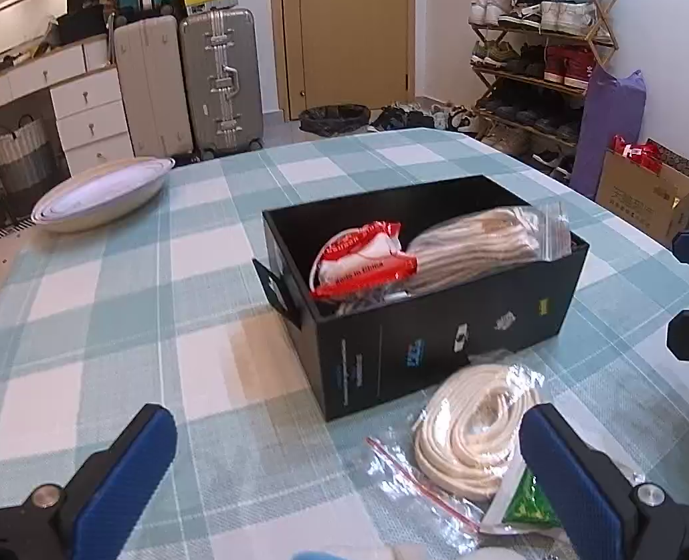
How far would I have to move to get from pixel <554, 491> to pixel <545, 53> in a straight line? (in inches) Between pixel <554, 491> and pixel <545, 53>, the distance is 67.4 inches.
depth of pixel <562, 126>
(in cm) Pixel <562, 126> has a depth from the camera of 137.8 centimeters.
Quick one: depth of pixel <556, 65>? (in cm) The camera sees pixel <556, 65> at a depth of 127.2 centimeters.
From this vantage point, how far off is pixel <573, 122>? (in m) The estimated depth of pixel <573, 122> from the camera is 1.356 meters.
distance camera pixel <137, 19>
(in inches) Measured from the camera, pixel <137, 19> is 55.2 inches away.
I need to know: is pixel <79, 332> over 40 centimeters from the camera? no
